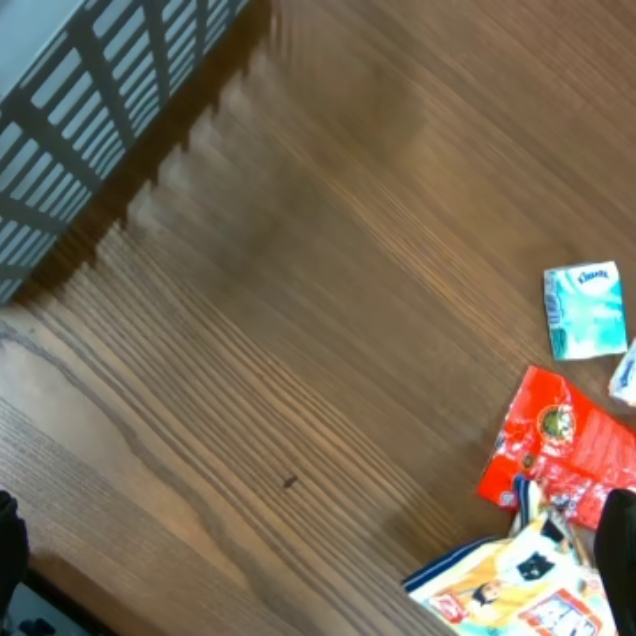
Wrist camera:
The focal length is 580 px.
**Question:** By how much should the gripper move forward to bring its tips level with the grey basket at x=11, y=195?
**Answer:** 179 millimetres

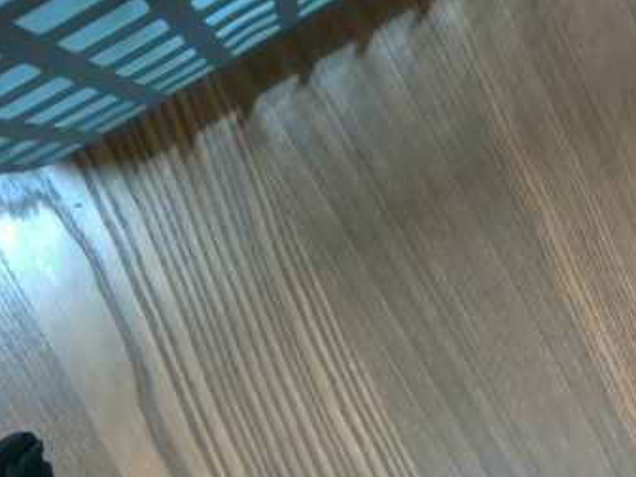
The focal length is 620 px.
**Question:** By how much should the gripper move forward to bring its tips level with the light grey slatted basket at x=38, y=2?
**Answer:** 80 millimetres

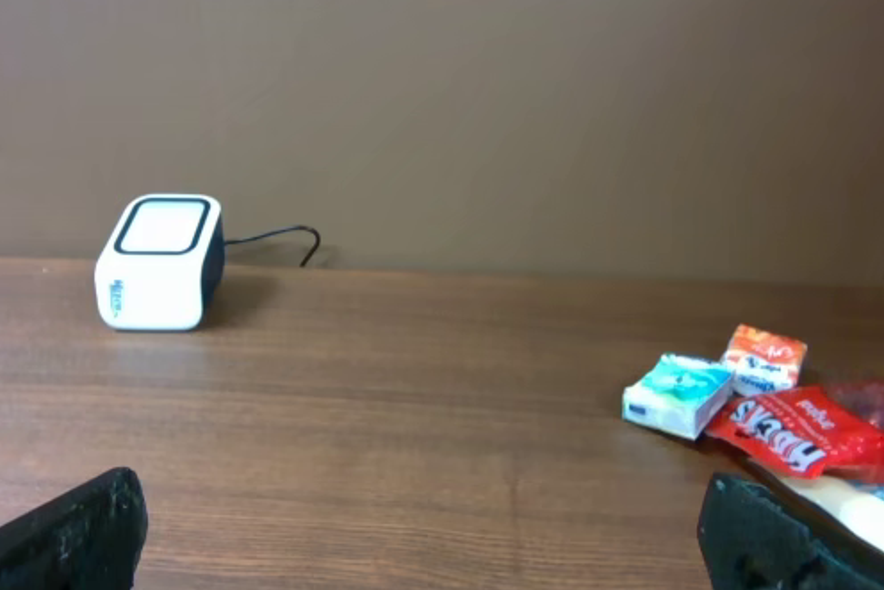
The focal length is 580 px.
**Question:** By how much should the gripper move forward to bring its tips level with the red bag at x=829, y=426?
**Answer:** 203 millimetres

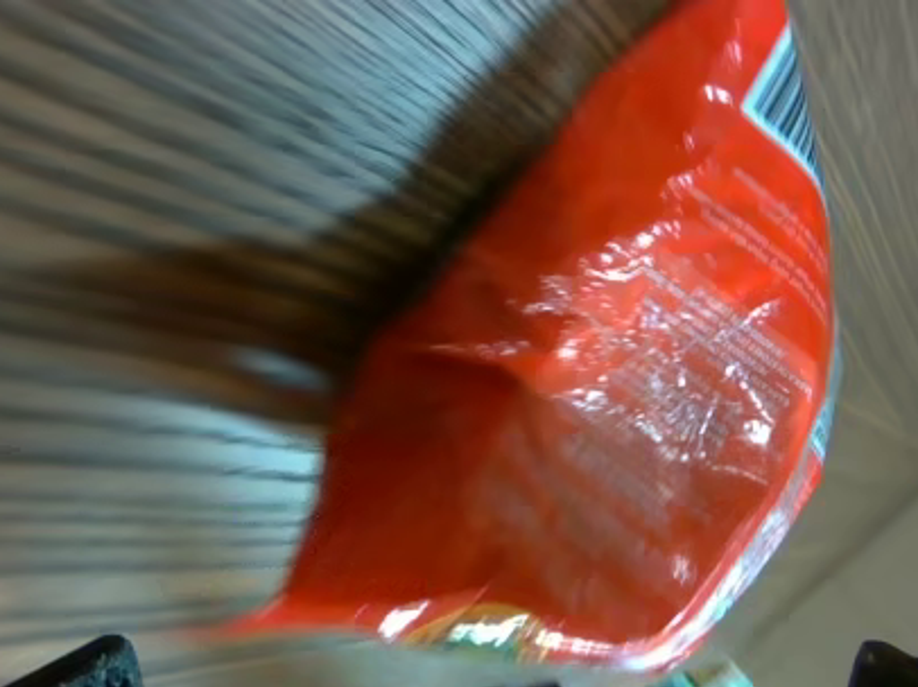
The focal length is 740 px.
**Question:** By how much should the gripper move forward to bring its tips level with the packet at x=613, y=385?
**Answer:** 38 millimetres

